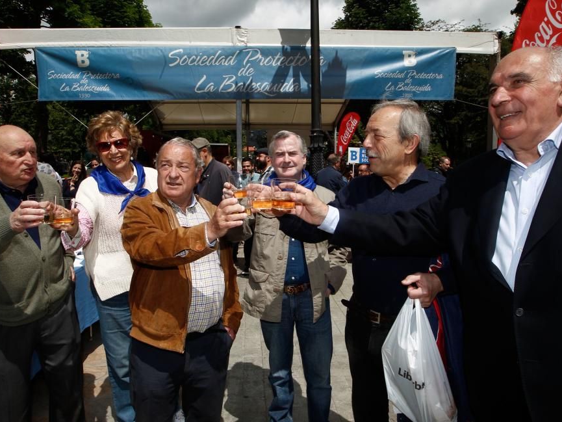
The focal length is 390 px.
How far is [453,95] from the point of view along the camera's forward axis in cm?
471

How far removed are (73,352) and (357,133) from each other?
31.6 metres

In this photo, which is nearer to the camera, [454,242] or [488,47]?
[454,242]

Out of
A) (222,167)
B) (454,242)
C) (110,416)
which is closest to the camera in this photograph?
(454,242)

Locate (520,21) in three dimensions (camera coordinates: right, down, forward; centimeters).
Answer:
(234, -185, 397)

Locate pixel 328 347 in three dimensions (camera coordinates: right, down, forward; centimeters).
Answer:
(32, 92, 267)

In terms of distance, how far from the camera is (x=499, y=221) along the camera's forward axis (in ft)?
5.28

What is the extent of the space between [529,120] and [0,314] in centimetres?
270

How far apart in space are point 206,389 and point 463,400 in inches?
51.1

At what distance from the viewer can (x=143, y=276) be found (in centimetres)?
205

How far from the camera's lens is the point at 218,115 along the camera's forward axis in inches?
362

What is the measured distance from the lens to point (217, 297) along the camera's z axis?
84.8 inches

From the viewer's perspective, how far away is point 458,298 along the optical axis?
81.1 inches

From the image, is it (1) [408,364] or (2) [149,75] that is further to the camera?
(2) [149,75]

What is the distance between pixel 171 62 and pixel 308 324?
125 inches

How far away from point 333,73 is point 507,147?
3.11 metres

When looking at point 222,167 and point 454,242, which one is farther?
point 222,167

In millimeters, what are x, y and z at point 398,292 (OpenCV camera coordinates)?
(638, 442, 2176)

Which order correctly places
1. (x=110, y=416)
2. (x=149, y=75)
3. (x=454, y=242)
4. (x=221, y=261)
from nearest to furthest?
(x=454, y=242) → (x=221, y=261) → (x=110, y=416) → (x=149, y=75)

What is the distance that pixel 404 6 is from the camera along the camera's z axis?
106ft

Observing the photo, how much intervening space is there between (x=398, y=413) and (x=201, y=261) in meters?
1.43

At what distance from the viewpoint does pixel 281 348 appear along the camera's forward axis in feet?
8.74

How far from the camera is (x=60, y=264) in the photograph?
241 centimetres
